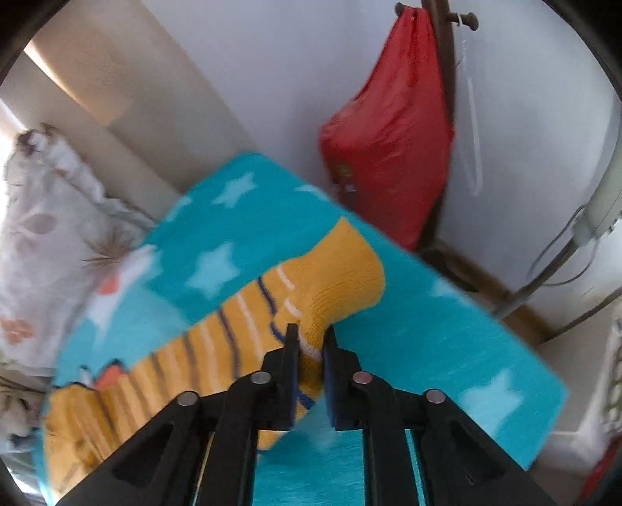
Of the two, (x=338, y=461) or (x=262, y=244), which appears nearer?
(x=338, y=461)

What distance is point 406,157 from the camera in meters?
0.35

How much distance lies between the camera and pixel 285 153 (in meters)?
0.39

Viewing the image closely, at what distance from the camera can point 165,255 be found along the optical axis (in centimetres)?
25.2

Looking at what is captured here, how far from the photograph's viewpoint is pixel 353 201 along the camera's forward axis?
418 mm

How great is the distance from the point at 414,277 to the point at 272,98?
32.2 cm

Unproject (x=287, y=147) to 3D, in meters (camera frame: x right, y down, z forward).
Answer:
(-0.035, -0.199, 0.380)

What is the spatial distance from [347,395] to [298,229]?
168mm

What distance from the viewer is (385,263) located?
7.31 inches

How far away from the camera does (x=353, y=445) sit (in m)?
0.13

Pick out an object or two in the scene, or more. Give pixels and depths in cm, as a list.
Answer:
- red bag (388, 136): 31.9 cm
- blanket (427, 330): 15.1 cm

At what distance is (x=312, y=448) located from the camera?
0.13 metres

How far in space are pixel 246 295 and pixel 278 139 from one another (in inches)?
11.58

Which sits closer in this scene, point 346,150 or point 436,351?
point 436,351

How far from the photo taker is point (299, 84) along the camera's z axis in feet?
0.99

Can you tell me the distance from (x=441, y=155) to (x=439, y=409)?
434mm

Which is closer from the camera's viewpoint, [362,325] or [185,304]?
[362,325]

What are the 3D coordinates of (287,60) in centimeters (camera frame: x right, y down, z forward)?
(-3.1, -30.0, 26.2)
